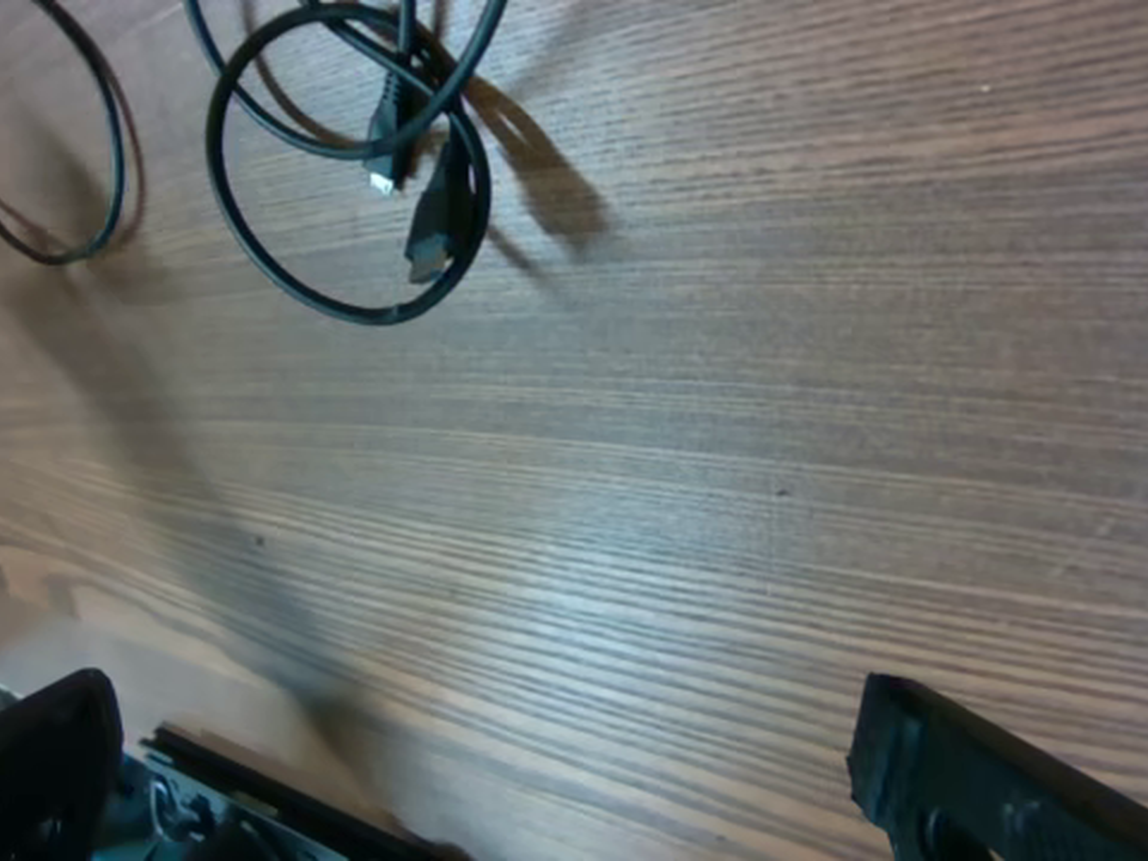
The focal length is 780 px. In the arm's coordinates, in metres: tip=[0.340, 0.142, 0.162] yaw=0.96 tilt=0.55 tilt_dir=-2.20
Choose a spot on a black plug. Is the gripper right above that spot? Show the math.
Black plug: at (446, 206)
Going straight down, the gripper lands at: (806, 347)
Offset right in the picture ≈ -0.106 m
Offset up in the picture ≈ 0.034 m
Picture right, in the arm's axes = (cos(yaw), sin(yaw)) = (cos(0.96), sin(0.96)) = (0.574, 0.819)
Picture up, in the arm's axes = (-sin(yaw), cos(yaw)) = (-0.819, 0.574)
Move = offset right · picture right + offset up · picture up = -0.106 · (0.574, 0.819) + 0.034 · (-0.819, 0.574) = (-0.089, -0.067) m
Goal = tip + move = (0.340, 0.142) + (-0.089, -0.067) = (0.251, 0.075) m
Distance to move = √((-0.089)² + (-0.067)²) = 0.111 m
Lined up (within 0.02 m)? 0.111 ≥ 0.02, so no
